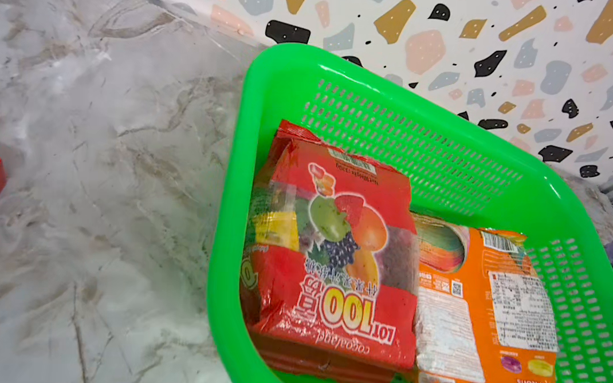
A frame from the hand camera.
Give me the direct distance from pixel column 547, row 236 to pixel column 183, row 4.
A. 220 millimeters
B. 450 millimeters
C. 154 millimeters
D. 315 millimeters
B.
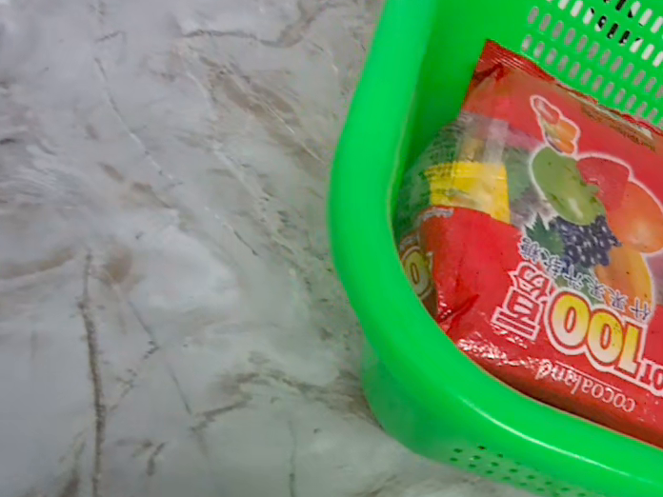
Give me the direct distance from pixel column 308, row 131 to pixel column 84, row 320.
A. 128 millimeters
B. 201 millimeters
A.
